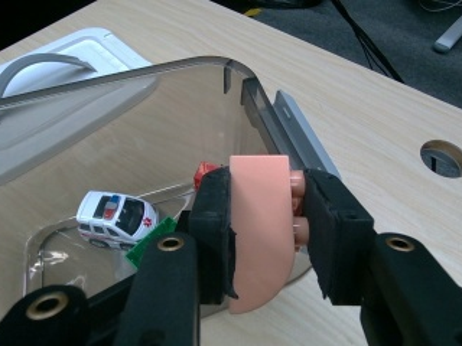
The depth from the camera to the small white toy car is 25.0cm.
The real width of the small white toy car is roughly 6.2cm.
